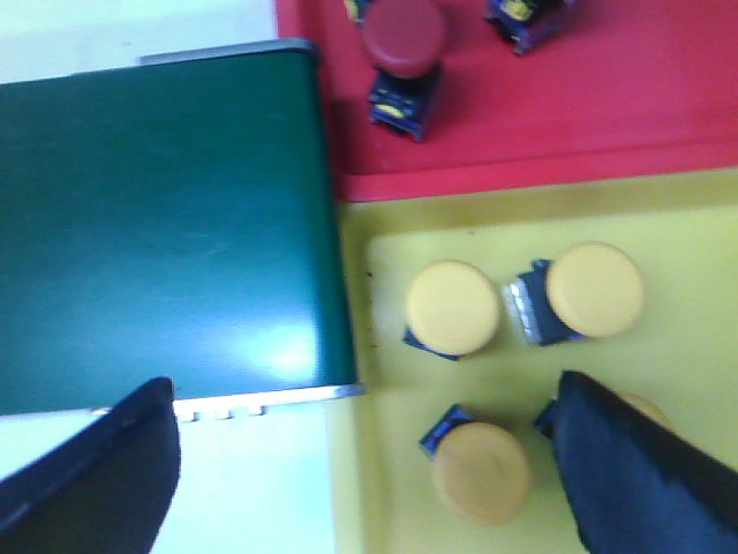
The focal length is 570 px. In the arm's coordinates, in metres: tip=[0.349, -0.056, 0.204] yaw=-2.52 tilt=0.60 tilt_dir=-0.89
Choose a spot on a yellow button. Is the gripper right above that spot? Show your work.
Yellow button: at (452, 305)
Going straight down, the gripper lands at: (394, 409)
Error right in the picture ~ 0.026 m
Error up in the picture ~ 0.041 m
Picture right, in the arm's axes = (cos(yaw), sin(yaw)) = (cos(-2.52), sin(-2.52)) = (-0.813, -0.582)
Picture up, in the arm's axes = (-sin(yaw), cos(yaw)) = (0.582, -0.813)
Move = error right * picture right + error up * picture up = 0.026 * (-0.813, -0.582) + 0.041 * (0.582, -0.813) = (0.003, -0.048) m
Goal = tip + move = (0.349, -0.056) + (0.003, -0.048) = (0.352, -0.104) m
Distance to move = sqrt(0.003**2 + (-0.048)**2) = 0.048 m
Lined up (within 0.02 m)? 0.048 >= 0.02, so no
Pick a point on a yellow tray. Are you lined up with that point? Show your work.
Yellow tray: at (675, 222)
Going straight down, the gripper lands at: (394, 409)
Error right in the picture ~ 0.154 m
Error up in the picture ~ 0.095 m
Picture right, in the arm's axes = (cos(yaw), sin(yaw)) = (cos(-2.52), sin(-2.52)) = (-0.813, -0.582)
Picture up, in the arm's axes = (-sin(yaw), cos(yaw)) = (0.582, -0.813)
Move = error right * picture right + error up * picture up = 0.154 * (-0.813, -0.582) + 0.095 * (0.582, -0.813) = (-0.070, -0.167) m
Goal = tip + move = (0.349, -0.056) + (-0.070, -0.167) = (0.279, -0.223) m
Distance to move = sqrt((-0.070)**2 + (-0.167)**2) = 0.181 m
Lined up (within 0.02 m)? 0.181 >= 0.02, so no
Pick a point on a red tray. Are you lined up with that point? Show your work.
Red tray: at (629, 92)
Going straight down, the gripper lands at: (394, 409)
Error right in the picture ~ 0.137 m
Error up in the picture ~ 0.169 m
Picture right, in the arm's axes = (cos(yaw), sin(yaw)) = (cos(-2.52), sin(-2.52)) = (-0.813, -0.582)
Picture up, in the arm's axes = (-sin(yaw), cos(yaw)) = (0.582, -0.813)
Move = error right * picture right + error up * picture up = 0.137 * (-0.813, -0.582) + 0.169 * (0.582, -0.813) = (-0.013, -0.217) m
Goal = tip + move = (0.349, -0.056) + (-0.013, -0.217) = (0.336, -0.273) m
Distance to move = sqrt((-0.013)**2 + (-0.217)**2) = 0.217 m
Lined up (within 0.02 m)? 0.217 >= 0.02, so no
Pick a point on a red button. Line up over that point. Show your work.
Red button: at (404, 31)
Going straight down, the gripper lands at: (394, 409)
Error right in the picture ~ 0.011 m
Error up in the picture ~ 0.161 m
Picture right, in the arm's axes = (cos(yaw), sin(yaw)) = (cos(-2.52), sin(-2.52)) = (-0.813, -0.582)
Picture up, in the arm's axes = (-sin(yaw), cos(yaw)) = (0.582, -0.813)
Move = error right * picture right + error up * picture up = 0.011 * (-0.813, -0.582) + 0.161 * (0.582, -0.813) = (0.085, -0.137) m
Goal = tip + move = (0.349, -0.056) + (0.085, -0.137) = (0.434, -0.193) m
Distance to move = sqrt(0.085**2 + (-0.137)**2) = 0.161 m
Lined up before moving (within 0.02 m)? 0.161 >= 0.02, so no
